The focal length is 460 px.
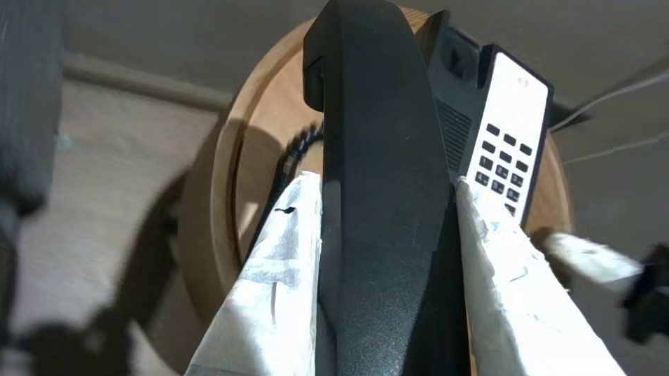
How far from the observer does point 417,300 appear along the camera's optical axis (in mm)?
94

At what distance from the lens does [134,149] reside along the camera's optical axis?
868mm

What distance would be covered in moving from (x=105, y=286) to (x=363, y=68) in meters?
0.817

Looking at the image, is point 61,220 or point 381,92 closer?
point 381,92

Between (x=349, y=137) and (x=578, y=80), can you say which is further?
(x=578, y=80)

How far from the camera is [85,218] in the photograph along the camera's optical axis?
818 millimetres

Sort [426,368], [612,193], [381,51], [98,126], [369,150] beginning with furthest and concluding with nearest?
[612,193] → [98,126] → [381,51] → [369,150] → [426,368]

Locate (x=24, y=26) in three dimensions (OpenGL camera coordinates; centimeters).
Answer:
(-28.1, 14.6, -42.9)

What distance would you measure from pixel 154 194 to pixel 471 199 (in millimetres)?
851

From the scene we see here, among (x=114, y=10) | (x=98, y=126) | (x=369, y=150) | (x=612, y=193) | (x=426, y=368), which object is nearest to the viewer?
(x=426, y=368)

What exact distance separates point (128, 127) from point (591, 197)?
3.430ft

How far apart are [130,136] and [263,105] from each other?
23.42 inches

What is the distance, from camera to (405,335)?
0.296 ft

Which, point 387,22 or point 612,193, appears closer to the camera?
point 387,22

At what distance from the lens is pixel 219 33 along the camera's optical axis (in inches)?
25.69

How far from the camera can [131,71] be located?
0.769 meters

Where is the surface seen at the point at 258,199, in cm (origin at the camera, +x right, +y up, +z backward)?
(-5.7, -1.0, -35.3)

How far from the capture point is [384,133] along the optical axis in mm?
114

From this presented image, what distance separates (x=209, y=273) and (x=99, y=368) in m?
0.590

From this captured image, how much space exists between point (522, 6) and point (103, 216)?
0.752 metres

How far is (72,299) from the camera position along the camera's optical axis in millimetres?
776

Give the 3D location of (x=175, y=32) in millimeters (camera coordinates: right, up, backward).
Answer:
(-221, 217, -657)

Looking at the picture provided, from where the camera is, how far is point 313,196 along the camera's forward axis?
10.4cm
